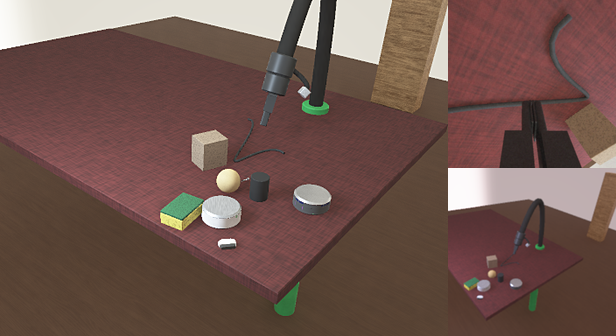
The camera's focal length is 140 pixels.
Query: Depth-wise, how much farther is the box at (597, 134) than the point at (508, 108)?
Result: 3.7 cm
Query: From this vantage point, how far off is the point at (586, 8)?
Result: 15.6 cm
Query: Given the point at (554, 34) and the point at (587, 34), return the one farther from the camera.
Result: the point at (587, 34)
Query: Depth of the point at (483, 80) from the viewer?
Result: 15.9 cm
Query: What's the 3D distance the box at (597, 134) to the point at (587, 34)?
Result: 16.2 cm
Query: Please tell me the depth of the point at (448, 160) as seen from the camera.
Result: 22.3 cm
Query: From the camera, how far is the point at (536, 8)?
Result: 13.6 cm
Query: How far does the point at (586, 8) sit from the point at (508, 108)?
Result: 15.4 cm
